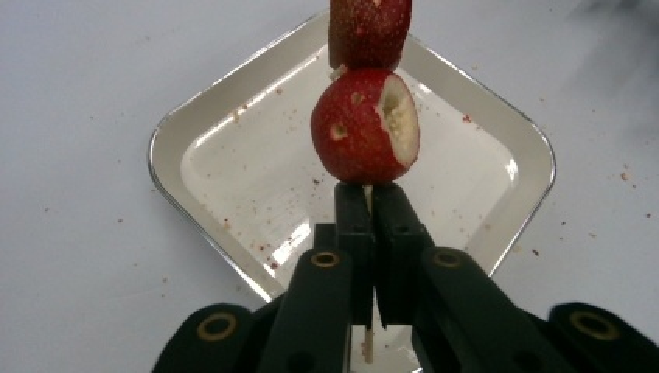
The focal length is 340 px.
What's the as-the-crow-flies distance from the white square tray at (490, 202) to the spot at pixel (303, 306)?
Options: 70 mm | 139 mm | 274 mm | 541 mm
139 mm

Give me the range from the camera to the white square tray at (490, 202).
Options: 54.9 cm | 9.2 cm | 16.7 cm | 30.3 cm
16.7 cm

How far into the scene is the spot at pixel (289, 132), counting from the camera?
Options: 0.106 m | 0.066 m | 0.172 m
0.172 m

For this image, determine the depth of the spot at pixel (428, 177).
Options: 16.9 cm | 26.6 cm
16.9 cm

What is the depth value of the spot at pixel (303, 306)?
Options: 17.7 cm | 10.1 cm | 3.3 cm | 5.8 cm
5.8 cm

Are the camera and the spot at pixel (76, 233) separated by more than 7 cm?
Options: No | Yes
Yes

